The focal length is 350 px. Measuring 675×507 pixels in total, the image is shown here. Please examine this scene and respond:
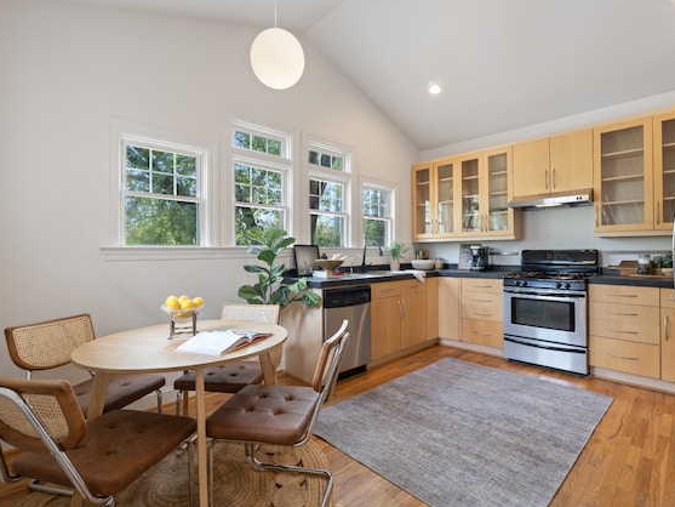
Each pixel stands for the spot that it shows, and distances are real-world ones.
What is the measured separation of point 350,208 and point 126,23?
2650 mm

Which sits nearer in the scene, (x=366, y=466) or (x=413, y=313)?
(x=366, y=466)

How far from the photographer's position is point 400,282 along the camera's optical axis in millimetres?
3806

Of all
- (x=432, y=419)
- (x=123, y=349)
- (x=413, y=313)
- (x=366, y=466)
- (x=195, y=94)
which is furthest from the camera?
(x=413, y=313)

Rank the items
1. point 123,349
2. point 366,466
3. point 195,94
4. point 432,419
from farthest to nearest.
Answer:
point 195,94
point 432,419
point 366,466
point 123,349

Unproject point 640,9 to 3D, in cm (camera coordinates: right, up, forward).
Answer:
(243, 195, 276)

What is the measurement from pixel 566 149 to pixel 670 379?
2322 mm

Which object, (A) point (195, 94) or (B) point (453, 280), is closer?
(A) point (195, 94)

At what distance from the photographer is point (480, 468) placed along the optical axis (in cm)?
189

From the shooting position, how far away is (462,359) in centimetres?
380

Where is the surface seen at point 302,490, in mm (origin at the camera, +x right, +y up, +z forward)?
(-174, -1183, 1729)

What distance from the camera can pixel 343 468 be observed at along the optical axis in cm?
192

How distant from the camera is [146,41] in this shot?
268 centimetres

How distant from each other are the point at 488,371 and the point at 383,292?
1.28 meters

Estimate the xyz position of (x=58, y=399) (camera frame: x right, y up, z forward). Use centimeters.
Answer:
(-86, -45, 108)

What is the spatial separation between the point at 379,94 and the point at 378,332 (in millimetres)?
2930

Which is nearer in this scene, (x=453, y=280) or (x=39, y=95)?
(x=39, y=95)

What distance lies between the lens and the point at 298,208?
3.69m

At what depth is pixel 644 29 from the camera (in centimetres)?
288

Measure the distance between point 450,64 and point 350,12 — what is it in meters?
1.16

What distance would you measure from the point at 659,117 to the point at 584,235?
4.15 feet

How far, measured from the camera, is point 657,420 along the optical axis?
240 centimetres

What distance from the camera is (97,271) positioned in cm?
245
